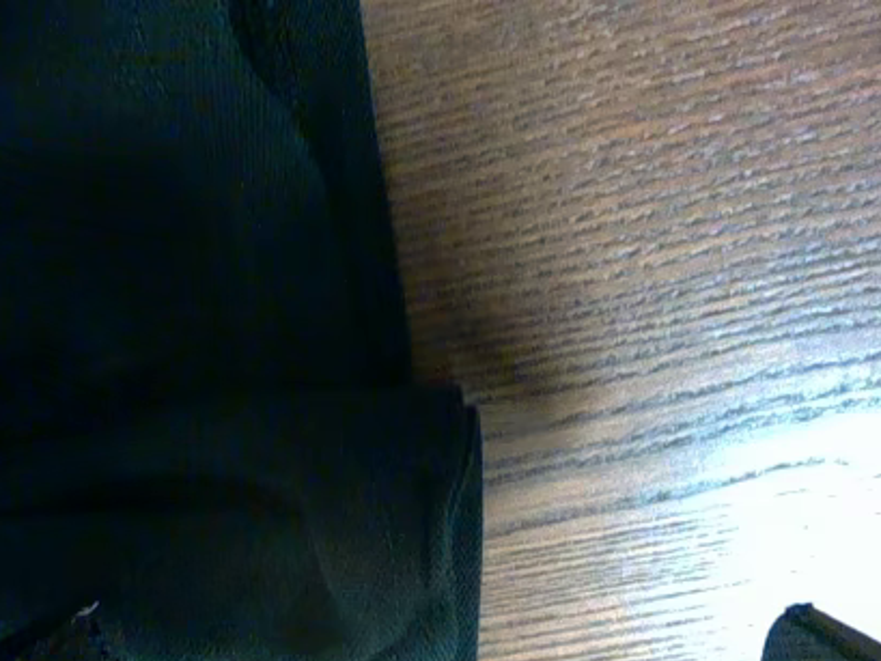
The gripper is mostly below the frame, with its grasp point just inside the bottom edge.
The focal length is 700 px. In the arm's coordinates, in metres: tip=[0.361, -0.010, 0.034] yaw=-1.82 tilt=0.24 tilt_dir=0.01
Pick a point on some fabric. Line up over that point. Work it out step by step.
Fabric: at (93, 408)
Where the gripper would land: (449, 550)
Gap right in the picture ≈ -0.068 m
Gap up in the picture ≈ 0.022 m
Picture right, in the arm's axes = (cos(yaw), sin(yaw)) = (cos(-1.82), sin(-1.82)) = (-0.247, -0.969)
Picture up, in the arm's axes = (-sin(yaw), cos(yaw)) = (0.969, -0.247)
Move = gap right × picture right + gap up × picture up = -0.068 × (-0.247, -0.969) + 0.022 × (0.969, -0.247) = (0.038, 0.060) m
Target = tip + move = (0.361, -0.010) + (0.038, 0.060) = (0.399, 0.050) m
Length of the move = √(0.038² + 0.060²) = 0.071 m
Lined up before the move (within 0.02 m)? 0.071 ≥ 0.02, so no
